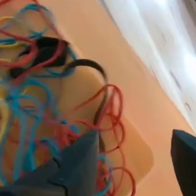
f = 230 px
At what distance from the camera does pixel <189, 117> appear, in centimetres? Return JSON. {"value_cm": 25.6}
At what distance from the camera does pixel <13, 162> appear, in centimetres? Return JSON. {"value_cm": 18.8}
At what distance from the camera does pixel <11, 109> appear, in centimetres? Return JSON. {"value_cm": 19.0}
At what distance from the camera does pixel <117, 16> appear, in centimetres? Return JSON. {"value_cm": 25.6}
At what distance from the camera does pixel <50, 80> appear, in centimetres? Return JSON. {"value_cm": 21.3}
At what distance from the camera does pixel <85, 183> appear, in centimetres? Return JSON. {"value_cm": 7.5}
